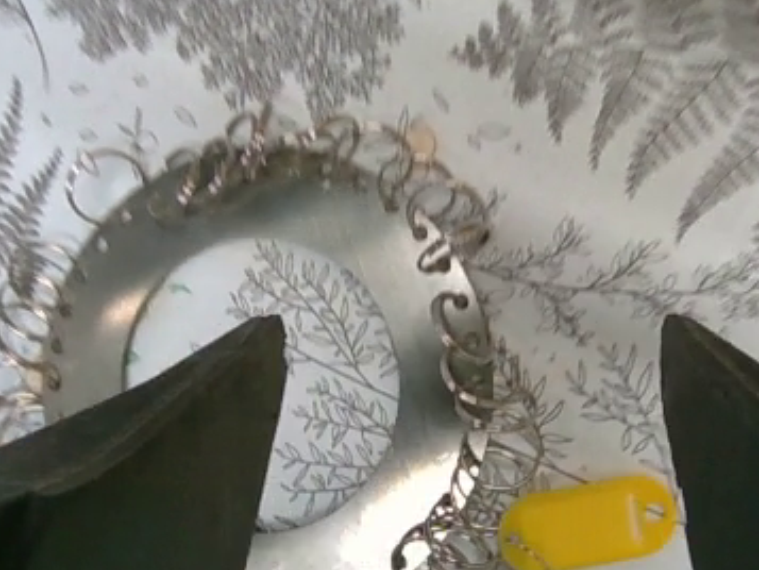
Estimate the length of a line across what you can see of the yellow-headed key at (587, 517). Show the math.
Actual size ≈ 2.2 cm
Opposite edges: (581, 483), (596, 564)
Apparent size = √((596 - 581)² + (564 - 483)²) = 82 px
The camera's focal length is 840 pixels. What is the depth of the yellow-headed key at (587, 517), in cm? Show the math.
Distance from the camera = focal length × actual size / apparent size = 840 × 2.2 / 82 = 22.5 cm
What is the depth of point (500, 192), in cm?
23.8
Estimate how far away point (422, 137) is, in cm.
24.3
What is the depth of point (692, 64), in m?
0.23
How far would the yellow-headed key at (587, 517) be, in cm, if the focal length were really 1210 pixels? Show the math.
Distance from the camera = focal length × actual size / apparent size = 1210 × 2.2 / 82 = 32.5 cm
